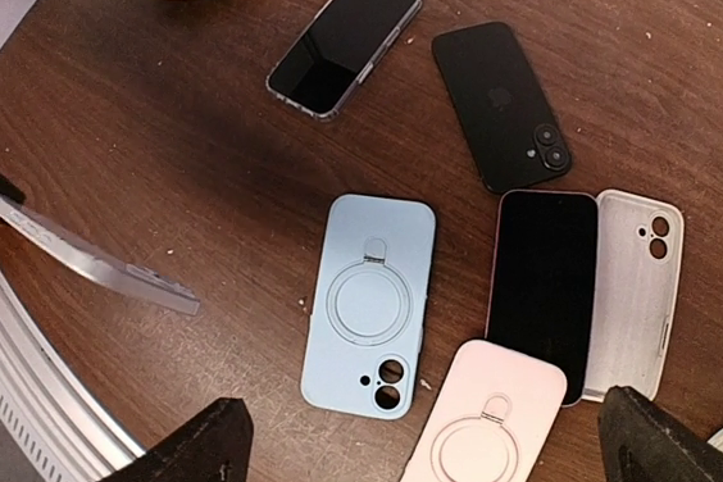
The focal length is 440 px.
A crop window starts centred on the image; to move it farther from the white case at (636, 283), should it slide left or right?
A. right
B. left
B.
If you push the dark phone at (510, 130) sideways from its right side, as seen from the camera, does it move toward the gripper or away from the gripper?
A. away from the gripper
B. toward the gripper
B.
